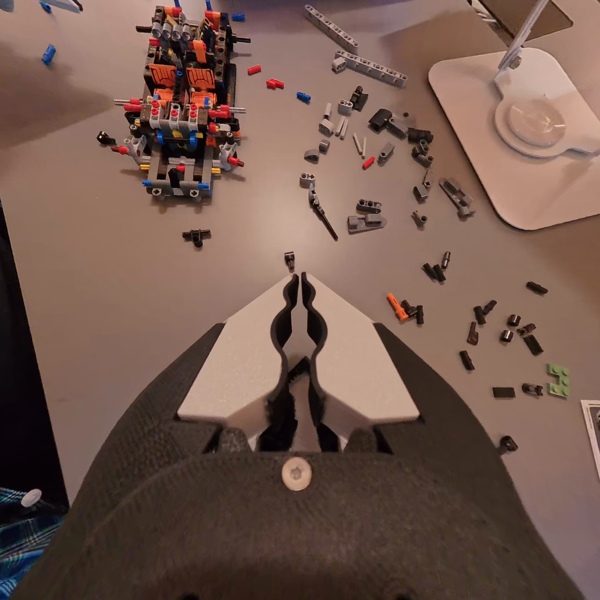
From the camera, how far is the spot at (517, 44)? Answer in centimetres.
Approximately 25.7 cm
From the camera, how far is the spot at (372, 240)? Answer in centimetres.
Approximately 23.6 cm
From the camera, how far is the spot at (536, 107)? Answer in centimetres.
Approximately 27.2 cm
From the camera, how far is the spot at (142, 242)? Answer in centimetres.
Approximately 22.5 cm
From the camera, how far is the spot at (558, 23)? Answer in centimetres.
Approximately 32.9 cm
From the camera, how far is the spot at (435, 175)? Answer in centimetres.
Approximately 25.9 cm
